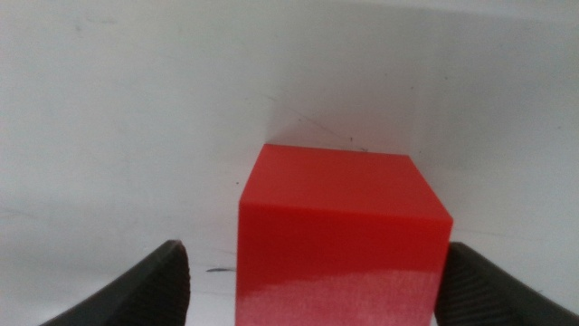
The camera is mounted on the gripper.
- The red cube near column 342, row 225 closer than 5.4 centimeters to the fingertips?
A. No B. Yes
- B
